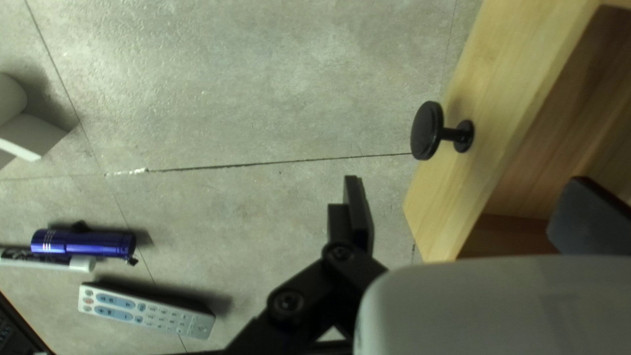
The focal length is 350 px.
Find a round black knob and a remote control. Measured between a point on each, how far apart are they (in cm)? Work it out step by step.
Round black knob: at (430, 132), depth ≈ 17.7 cm
Remote control: at (108, 301), depth ≈ 39.3 cm
Offset in the image plane ≈ 33.2 cm
Depth offset = 39.3 - 17.7 = 21.6 cm
Total distance = √(offset in the image plane² + depth offset²) = √(33.2² + 21.6²) = 39.6 cm
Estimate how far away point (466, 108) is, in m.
0.19
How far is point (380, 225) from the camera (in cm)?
38.3
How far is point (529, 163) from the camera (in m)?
0.24
